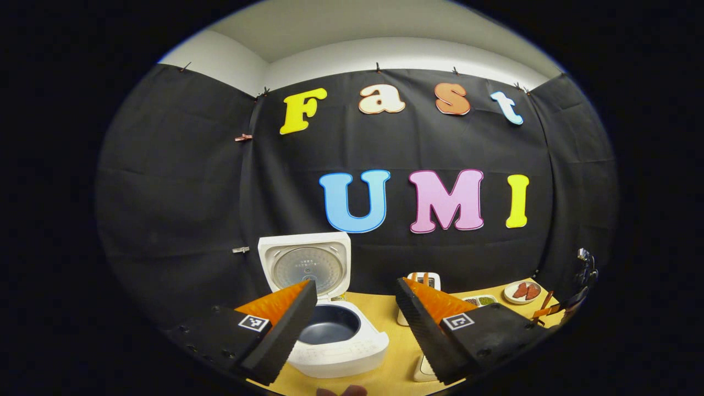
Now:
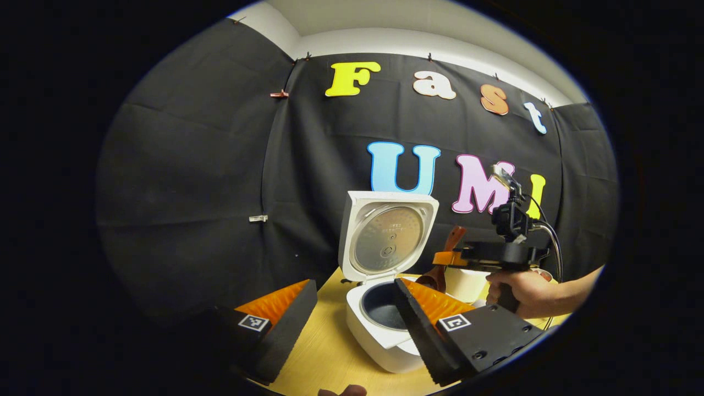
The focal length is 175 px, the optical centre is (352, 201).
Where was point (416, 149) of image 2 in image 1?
[364, 176]
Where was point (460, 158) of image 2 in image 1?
[412, 176]
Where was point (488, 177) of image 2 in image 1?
[450, 190]
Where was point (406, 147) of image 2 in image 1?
[354, 175]
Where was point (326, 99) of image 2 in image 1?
[281, 137]
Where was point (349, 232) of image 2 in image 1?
[265, 270]
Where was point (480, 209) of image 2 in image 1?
[445, 226]
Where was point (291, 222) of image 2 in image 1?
hidden
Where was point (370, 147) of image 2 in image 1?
[322, 181]
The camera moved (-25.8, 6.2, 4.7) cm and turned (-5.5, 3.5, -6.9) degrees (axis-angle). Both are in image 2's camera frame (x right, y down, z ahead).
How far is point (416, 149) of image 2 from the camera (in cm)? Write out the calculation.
In image 1: (364, 176)
Lens distortion: too large to triangulate
Depth by eye ≈ 71.7 cm
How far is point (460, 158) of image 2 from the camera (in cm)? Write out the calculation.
In image 1: (412, 176)
Lens distortion: too large to triangulate
Depth by eye ≈ 67.6 cm
